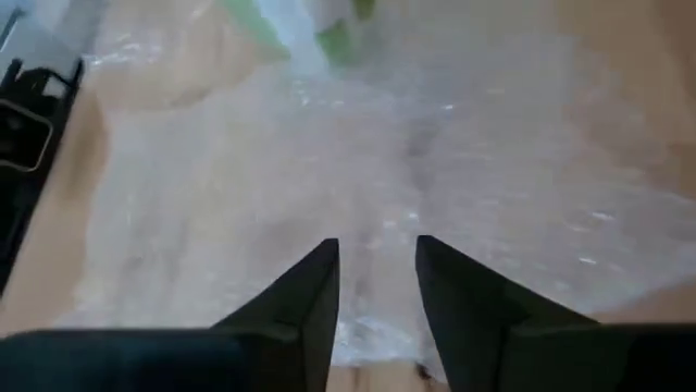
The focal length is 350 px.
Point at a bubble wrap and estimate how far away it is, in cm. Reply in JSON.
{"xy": [431, 142], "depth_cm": 18.1}
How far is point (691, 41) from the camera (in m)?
0.162
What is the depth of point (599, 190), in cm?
14.9
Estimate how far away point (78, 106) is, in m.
0.281
